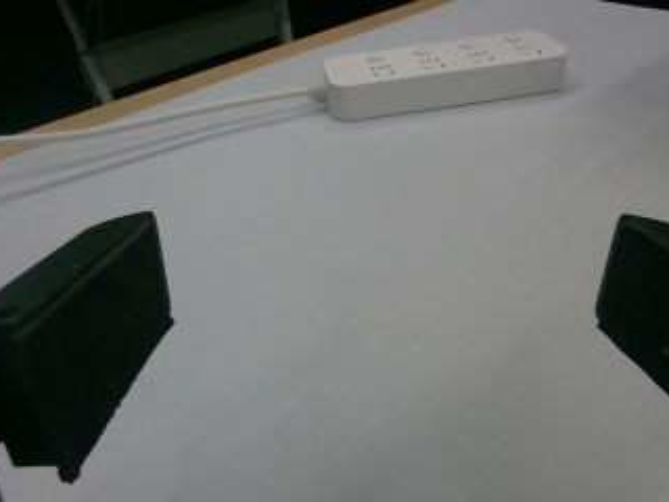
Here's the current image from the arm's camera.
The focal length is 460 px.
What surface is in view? A white tabletop with a wood-coloured edge.
Which is the far one, the spot at pixel (40,419) or the spot at pixel (228,197)? The spot at pixel (228,197) is the more distant one.
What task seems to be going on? The open gripper seems to be getting ready to pick up something on the table.
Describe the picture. Two dark gripper jaws are open over a white table, with a white power strip and its cord lying near the far edge.
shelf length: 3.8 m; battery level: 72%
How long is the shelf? The shelf is 3.8 m long.
